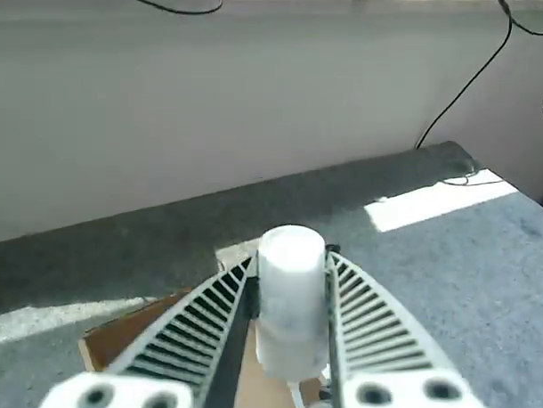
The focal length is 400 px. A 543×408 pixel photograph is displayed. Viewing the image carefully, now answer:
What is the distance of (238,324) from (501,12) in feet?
2.265

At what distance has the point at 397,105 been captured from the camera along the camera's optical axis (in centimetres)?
61.9

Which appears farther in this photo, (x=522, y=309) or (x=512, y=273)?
(x=512, y=273)

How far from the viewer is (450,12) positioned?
21.92 inches

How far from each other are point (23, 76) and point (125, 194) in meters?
0.165

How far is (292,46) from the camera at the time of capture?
47.2cm

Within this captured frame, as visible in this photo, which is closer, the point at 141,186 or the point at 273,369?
the point at 273,369

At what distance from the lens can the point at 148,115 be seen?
43.6 cm

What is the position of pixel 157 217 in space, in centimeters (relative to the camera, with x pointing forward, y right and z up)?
(50.1, -14.2, -1.7)

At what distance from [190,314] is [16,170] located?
383mm

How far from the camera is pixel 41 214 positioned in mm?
446

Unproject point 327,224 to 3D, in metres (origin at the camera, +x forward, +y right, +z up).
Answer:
(0.526, 0.073, -0.026)

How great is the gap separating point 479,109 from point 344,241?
41.9cm

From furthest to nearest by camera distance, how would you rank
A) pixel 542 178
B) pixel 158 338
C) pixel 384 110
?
pixel 542 178 → pixel 384 110 → pixel 158 338

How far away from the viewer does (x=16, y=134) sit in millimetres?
385

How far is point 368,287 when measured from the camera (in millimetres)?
109

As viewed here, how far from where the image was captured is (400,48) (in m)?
0.553

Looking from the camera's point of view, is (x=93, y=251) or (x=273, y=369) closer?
(x=273, y=369)

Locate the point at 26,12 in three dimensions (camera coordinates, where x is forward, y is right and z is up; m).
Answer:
(0.334, -0.202, 0.158)

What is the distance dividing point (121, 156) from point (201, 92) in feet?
0.373

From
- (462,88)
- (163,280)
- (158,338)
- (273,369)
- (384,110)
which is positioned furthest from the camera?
(462,88)

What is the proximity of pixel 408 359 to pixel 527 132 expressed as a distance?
3.112ft

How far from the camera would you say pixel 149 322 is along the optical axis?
360 mm
